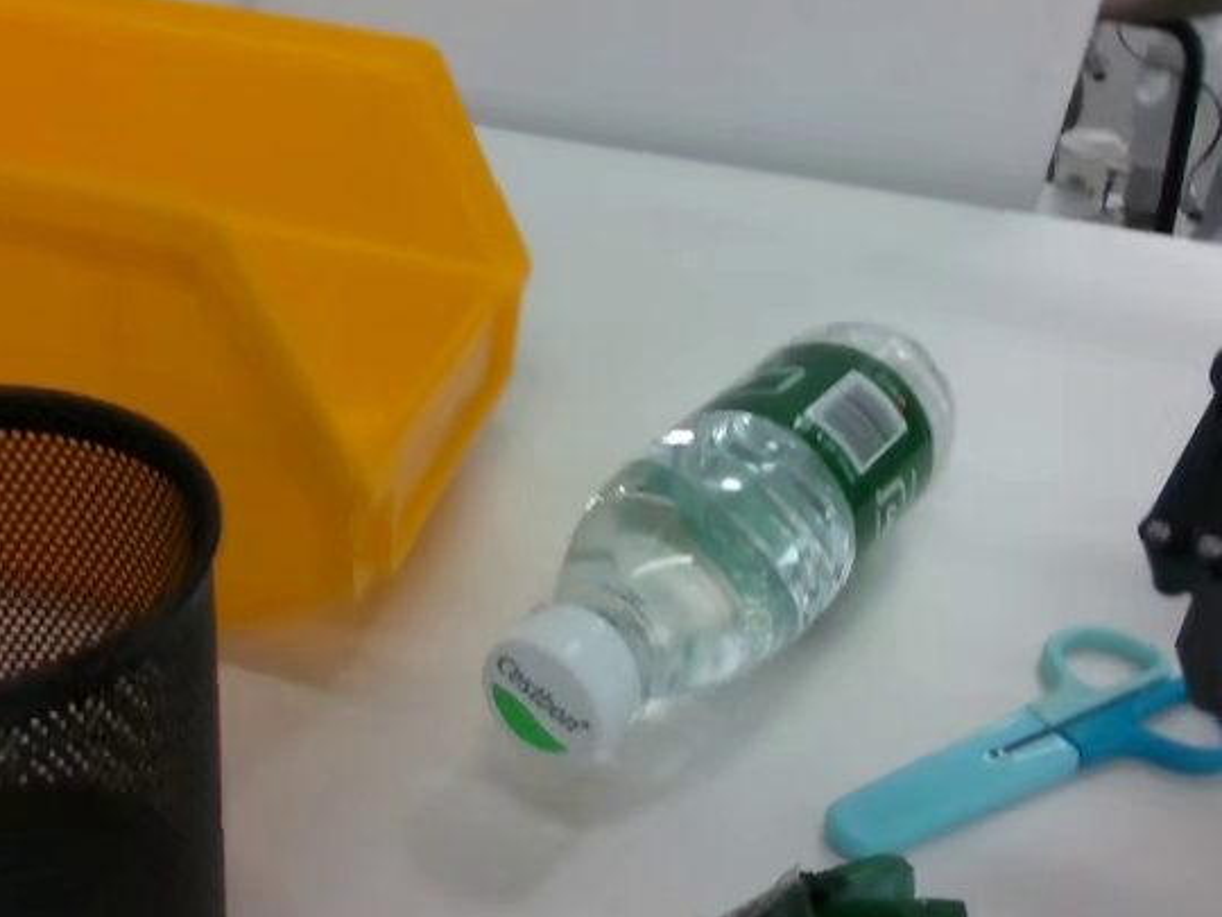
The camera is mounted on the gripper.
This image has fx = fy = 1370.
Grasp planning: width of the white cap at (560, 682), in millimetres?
Around 32 millimetres.
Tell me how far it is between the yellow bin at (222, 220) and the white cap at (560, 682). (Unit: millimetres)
Around 117 millimetres.
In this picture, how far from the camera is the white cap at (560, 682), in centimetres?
Around 28.7 centimetres.
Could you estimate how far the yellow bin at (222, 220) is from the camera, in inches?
Around 11.0 inches.
